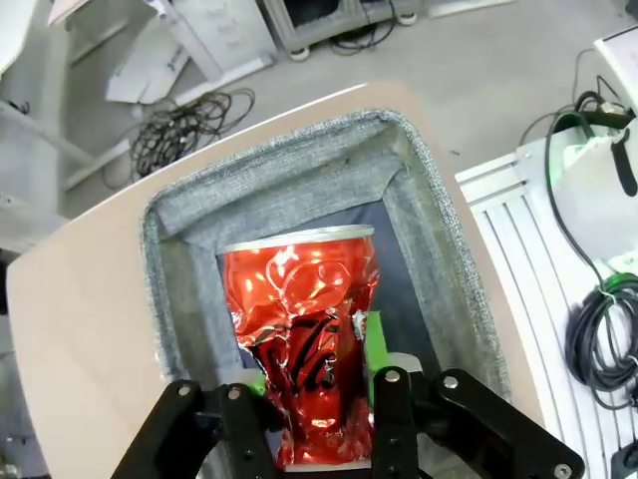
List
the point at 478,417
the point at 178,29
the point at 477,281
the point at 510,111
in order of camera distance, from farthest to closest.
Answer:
the point at 510,111 > the point at 178,29 > the point at 477,281 > the point at 478,417

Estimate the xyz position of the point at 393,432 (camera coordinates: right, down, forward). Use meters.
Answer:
(0.019, 0.047, 0.082)

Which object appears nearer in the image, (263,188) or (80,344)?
(263,188)

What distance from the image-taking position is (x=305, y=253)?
0.413ft

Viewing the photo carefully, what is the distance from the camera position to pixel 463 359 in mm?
261

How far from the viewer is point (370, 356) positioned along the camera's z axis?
0.12 metres

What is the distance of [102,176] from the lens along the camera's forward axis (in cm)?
144.8

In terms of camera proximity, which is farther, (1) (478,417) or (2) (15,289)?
(2) (15,289)

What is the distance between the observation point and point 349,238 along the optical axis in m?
0.13

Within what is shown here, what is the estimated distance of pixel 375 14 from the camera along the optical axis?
130.2cm

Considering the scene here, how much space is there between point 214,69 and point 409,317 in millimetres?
1427

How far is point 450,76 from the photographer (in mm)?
1282

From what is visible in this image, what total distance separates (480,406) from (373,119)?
0.710ft

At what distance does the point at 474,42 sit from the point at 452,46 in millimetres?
111

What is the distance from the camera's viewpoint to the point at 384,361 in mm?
114

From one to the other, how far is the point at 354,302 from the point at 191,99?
1588 mm

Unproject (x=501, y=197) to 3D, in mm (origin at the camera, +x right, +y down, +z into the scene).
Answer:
(241, -62, 432)

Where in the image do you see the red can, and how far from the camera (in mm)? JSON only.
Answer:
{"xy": [303, 339], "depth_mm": 119}
